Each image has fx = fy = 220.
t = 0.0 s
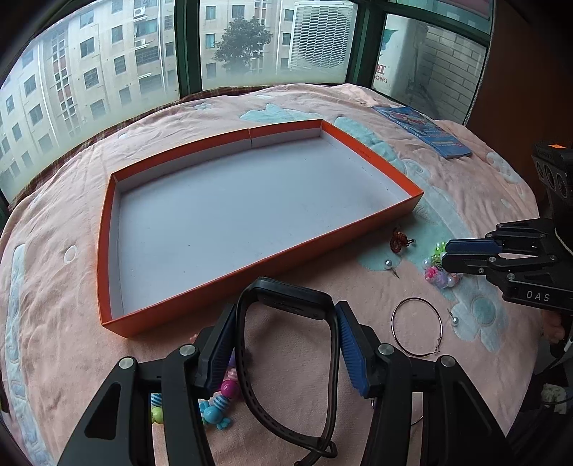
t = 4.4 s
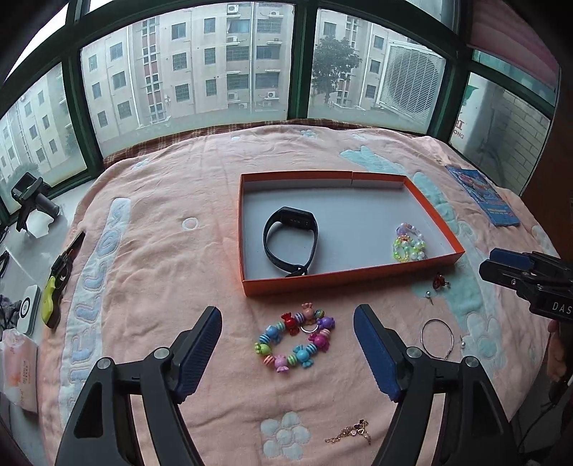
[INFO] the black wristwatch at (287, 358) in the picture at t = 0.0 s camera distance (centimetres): 12.6
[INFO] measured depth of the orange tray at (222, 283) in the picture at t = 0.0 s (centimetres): 12.7
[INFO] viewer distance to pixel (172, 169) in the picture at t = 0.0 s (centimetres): 23.0
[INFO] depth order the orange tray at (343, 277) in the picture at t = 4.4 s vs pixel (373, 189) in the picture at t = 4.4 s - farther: pixel (373, 189) in the picture at t = 4.4 s
